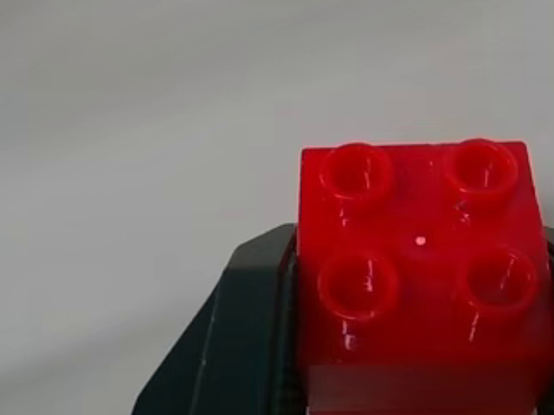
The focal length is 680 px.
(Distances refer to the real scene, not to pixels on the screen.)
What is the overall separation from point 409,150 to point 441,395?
0.100 feet

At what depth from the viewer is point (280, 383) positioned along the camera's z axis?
0.210 feet

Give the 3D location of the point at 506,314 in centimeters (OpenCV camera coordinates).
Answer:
(2.4, 1.1, 7.1)

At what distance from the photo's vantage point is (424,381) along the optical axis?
77mm

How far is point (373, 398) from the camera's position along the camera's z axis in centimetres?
8.3

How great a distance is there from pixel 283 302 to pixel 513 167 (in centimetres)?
3.3

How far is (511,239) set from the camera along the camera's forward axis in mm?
78

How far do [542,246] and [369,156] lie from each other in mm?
23

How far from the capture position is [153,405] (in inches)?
2.60

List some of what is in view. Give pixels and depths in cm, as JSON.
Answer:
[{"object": "red cube", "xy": [426, 285], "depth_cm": 7.6}]

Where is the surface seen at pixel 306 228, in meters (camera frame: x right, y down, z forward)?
(0.004, 0.003, 0.083)

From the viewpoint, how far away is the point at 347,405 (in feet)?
0.281

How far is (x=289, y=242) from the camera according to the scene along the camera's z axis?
0.278 feet

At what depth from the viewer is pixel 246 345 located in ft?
0.219
